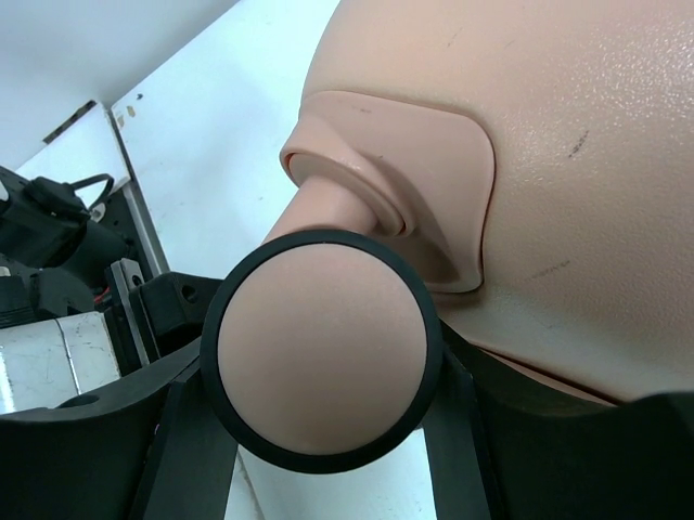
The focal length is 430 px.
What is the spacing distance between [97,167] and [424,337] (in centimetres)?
58.0

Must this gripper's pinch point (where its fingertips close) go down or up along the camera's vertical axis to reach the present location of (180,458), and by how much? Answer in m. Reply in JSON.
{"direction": "down", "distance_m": 0.019}

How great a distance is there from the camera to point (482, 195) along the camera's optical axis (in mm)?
98

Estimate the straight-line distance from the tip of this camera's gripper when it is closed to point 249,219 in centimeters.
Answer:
28.2

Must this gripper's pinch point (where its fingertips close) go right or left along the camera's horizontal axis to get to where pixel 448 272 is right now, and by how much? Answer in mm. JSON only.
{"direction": "right", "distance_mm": 33}

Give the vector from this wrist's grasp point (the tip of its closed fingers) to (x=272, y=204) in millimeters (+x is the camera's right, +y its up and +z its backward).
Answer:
(-67, 75, -257)

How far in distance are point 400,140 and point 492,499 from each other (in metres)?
0.077

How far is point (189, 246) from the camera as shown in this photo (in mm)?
427

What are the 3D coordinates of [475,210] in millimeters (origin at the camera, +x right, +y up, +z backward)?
(30, 12, -101)

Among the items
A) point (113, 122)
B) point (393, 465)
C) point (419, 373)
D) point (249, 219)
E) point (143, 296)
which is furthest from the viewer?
point (113, 122)

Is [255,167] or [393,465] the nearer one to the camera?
[393,465]

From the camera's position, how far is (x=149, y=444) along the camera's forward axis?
7.0 cm

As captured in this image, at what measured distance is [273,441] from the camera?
91 millimetres

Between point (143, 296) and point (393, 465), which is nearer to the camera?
point (143, 296)

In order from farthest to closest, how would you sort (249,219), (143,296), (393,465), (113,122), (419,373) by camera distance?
(113,122) → (249,219) → (393,465) → (143,296) → (419,373)

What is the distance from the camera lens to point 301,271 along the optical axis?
0.320 feet

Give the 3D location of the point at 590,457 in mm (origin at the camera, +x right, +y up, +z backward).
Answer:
(26, -21, -45)

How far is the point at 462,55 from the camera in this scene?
0.302 ft

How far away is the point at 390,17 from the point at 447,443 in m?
0.099

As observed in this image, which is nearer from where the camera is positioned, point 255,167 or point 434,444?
point 434,444

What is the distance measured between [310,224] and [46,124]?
0.671 metres

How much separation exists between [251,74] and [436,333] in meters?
0.491

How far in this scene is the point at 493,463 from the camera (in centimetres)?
6.6

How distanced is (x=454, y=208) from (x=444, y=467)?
0.062 m

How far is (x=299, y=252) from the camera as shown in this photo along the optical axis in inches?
3.88

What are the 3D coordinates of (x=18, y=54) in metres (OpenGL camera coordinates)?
(-0.416, 0.263, -0.535)

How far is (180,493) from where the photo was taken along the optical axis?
0.081 metres
